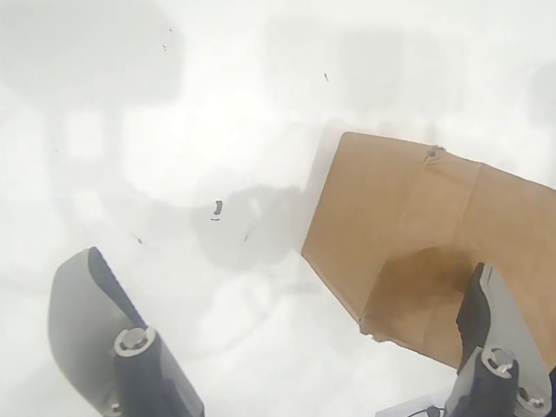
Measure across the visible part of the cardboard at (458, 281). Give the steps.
True size ≈ 7.9 cm
Endpoints: (431, 357), (499, 171)
Apparent size = sqrt((499 - 431)^2 + (357 - 171)^2) = 198 px
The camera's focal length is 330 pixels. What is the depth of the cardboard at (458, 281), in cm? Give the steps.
Distance = focal length * true size / apparent size = 330 * 7.9 / 198 = 13.2 cm
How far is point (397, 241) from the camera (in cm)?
12.3
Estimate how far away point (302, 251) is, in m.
0.204
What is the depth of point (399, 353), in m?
0.281
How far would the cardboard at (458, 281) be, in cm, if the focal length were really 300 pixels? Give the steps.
Distance = focal length * true size / apparent size = 300 * 7.9 / 198 = 12.0 cm
